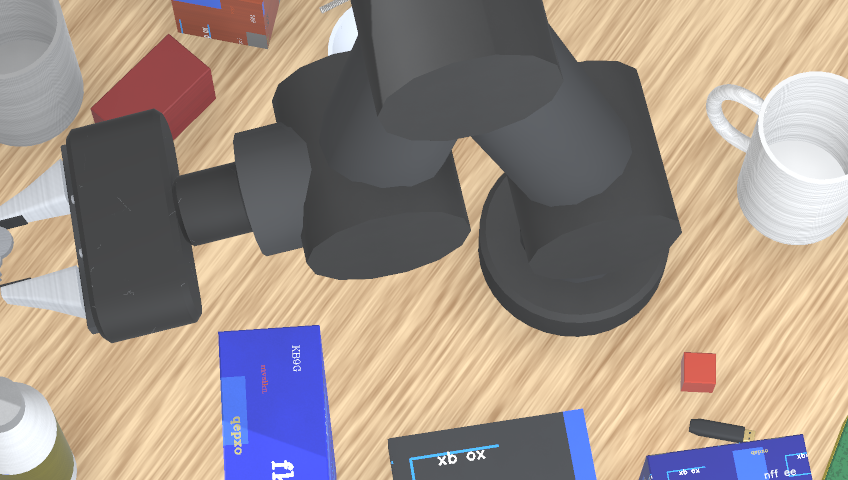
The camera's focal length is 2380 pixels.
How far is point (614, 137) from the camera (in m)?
1.350
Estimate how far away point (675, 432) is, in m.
1.503
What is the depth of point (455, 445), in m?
1.477
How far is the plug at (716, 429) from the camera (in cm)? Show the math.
True span ≈ 4.2 cm
Endpoints: (689, 425), (754, 437)
Span in the image = √((754 − 689)² + (437 − 425)²) = 66 px
Distance from the camera = focal length × true span ÷ span in the image = 2380 × 4.2 ÷ 66 = 151.5 cm
